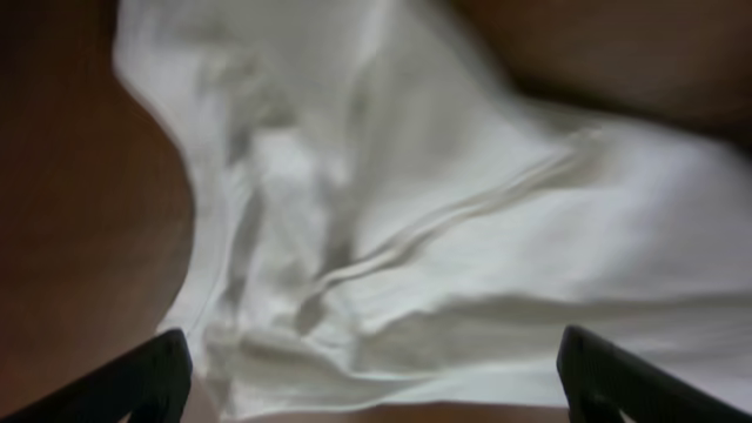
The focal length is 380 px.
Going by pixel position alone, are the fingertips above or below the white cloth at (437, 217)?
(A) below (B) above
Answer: (A)
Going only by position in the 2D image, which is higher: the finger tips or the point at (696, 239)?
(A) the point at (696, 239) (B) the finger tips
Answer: (A)
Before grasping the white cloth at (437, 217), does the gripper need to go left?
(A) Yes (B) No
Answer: (B)
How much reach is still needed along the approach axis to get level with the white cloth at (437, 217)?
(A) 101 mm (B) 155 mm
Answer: (A)
